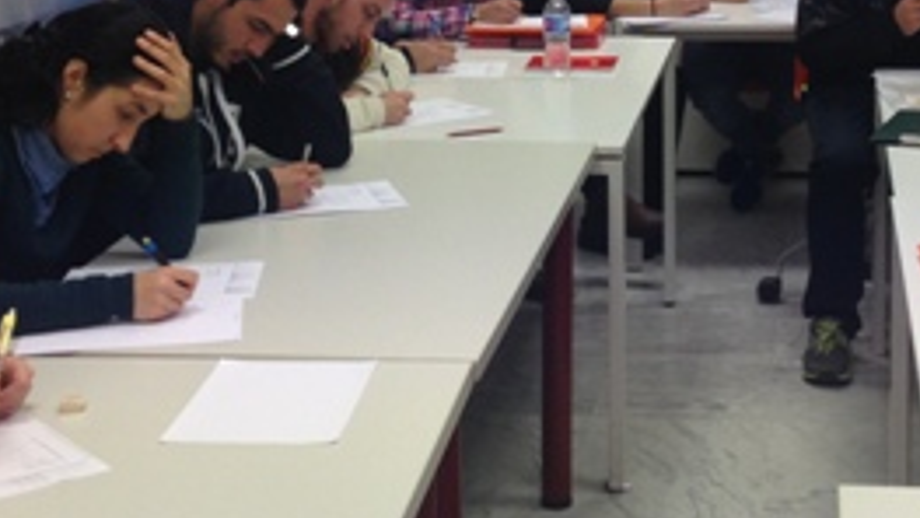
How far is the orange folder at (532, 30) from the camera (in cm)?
552.9
